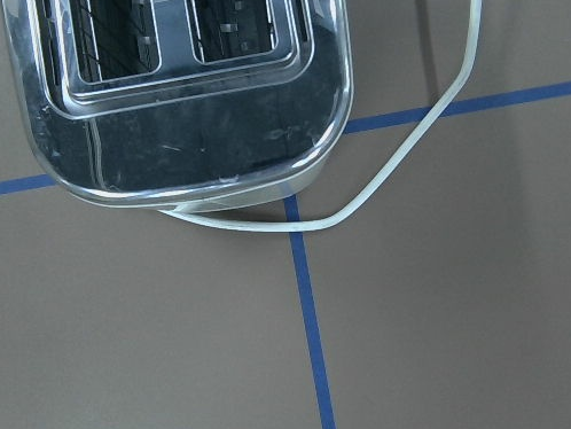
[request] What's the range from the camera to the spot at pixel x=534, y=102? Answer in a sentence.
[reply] In camera coordinates, the spot at pixel x=534, y=102 has a depth of 416 millimeters.
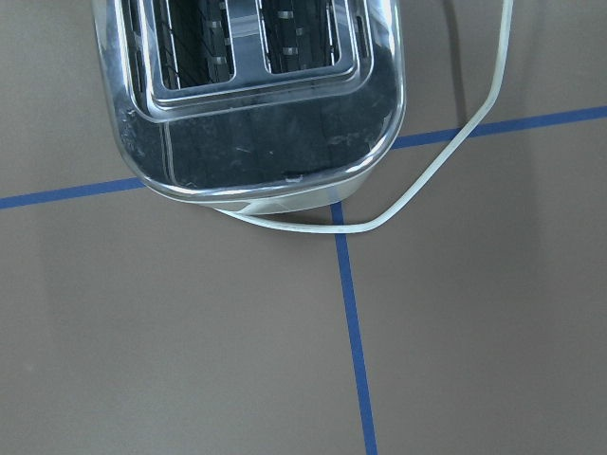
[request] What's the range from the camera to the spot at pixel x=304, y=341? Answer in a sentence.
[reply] In camera coordinates, the spot at pixel x=304, y=341 has a depth of 403 millimeters.
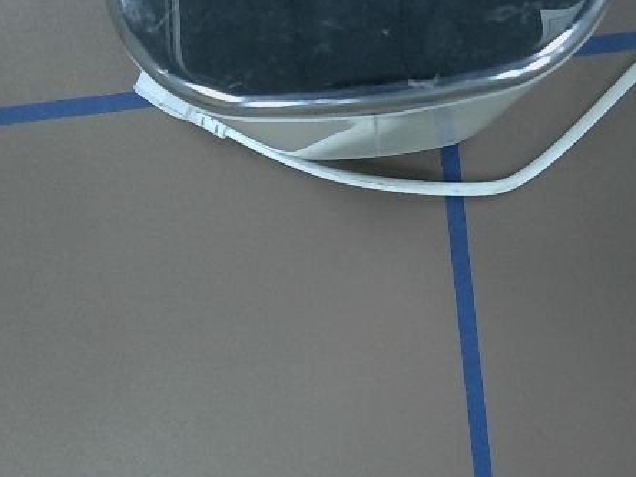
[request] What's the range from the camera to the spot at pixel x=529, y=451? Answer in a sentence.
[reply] In camera coordinates, the spot at pixel x=529, y=451 has a depth of 370 millimeters.
